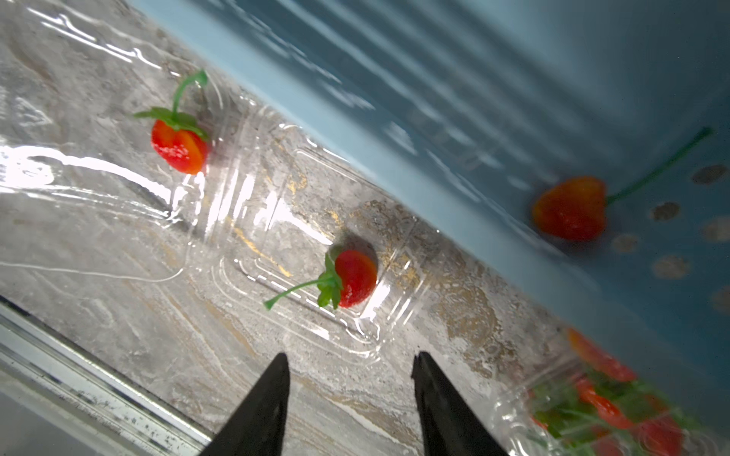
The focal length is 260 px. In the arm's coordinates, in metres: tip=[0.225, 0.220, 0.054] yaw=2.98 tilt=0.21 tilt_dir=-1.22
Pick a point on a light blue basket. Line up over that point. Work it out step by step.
Light blue basket: pixel (475, 100)
Going straight down, the gripper lands at: (366, 296)
Error right in the image ≈ 0.045 m
Error up in the image ≈ 0.093 m
Image right, in the arm's axes = (cos(yaw), sin(yaw)) = (cos(2.98), sin(2.98)) = (-0.987, 0.161)
Image up, in the arm's axes = (-sin(yaw), cos(yaw)) = (-0.161, -0.987)
Move = error right × image right + error up × image up = 0.045 × (-0.987, 0.161) + 0.093 × (-0.161, -0.987) = (-0.059, -0.085) m
Goal = tip + move = (0.225, 0.220) + (-0.059, -0.085) = (0.166, 0.135) m
Length of the move = √((-0.059)² + (-0.085)²) = 0.103 m
Lined up before the move (within 0.02 m)? 0.103 ≥ 0.02, so no
